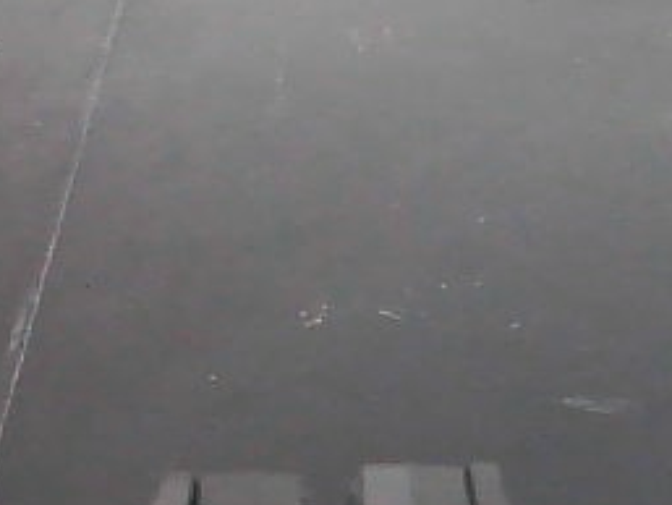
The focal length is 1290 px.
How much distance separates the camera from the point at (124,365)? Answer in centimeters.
34.4 centimeters, roughly.
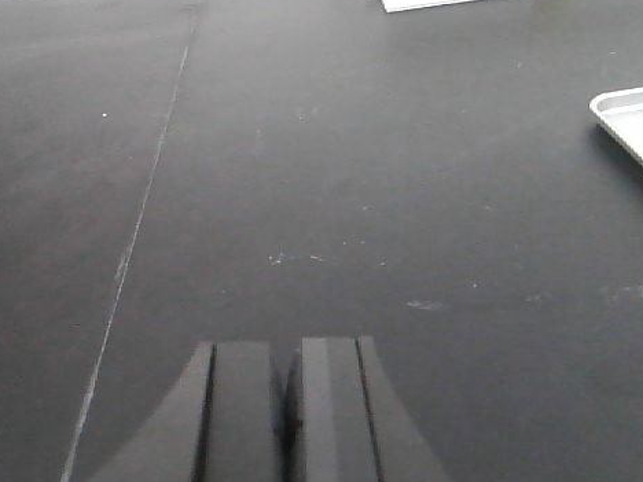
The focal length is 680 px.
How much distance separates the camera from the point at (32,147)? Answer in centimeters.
47.5 centimeters, roughly.
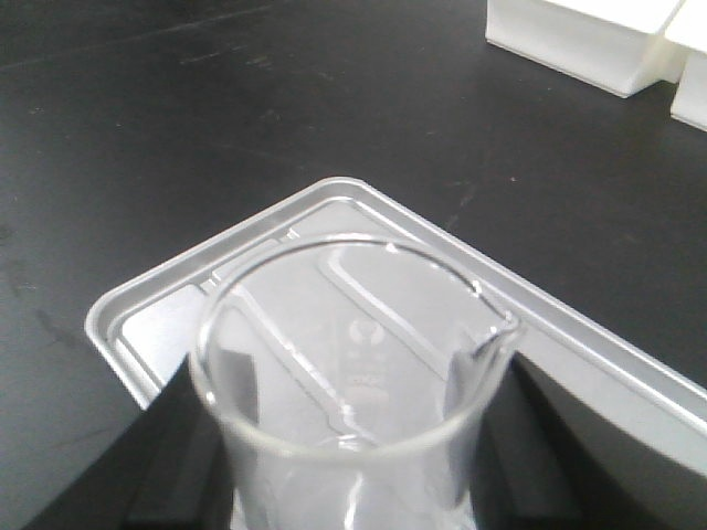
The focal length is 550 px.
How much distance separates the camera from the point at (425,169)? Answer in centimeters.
33.7 centimeters, roughly.
